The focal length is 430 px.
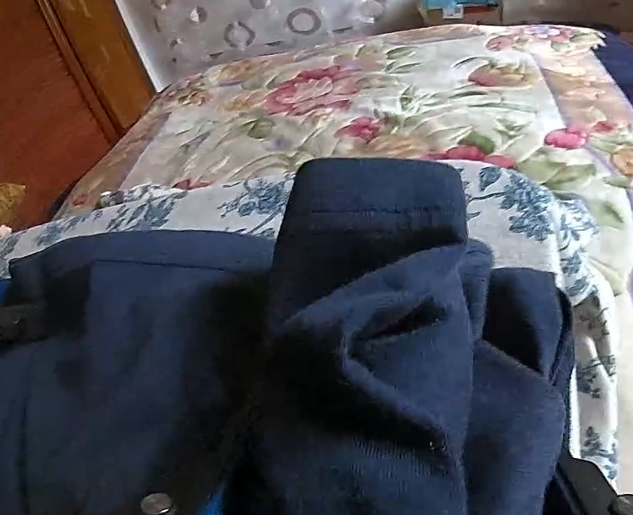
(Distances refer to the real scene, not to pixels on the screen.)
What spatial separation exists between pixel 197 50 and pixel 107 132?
0.98 meters

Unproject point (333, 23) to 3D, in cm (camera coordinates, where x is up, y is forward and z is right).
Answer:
(105.4, 179.8, 3.6)

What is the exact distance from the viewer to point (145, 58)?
2070 millimetres

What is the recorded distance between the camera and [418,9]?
5.425 feet

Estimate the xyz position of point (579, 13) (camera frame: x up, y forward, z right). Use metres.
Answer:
(1.078, 1.411, 1.029)

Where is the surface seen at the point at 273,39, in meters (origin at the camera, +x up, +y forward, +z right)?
(1.029, 1.910, -0.235)

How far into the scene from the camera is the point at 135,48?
194.6 centimetres

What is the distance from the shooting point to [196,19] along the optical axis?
1885 millimetres

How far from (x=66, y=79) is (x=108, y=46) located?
824 mm

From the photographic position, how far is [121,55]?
6.018 feet

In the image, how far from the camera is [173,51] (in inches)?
80.17

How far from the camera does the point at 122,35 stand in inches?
72.37

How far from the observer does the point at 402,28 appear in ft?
5.71

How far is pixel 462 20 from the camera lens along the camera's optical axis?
1.44m
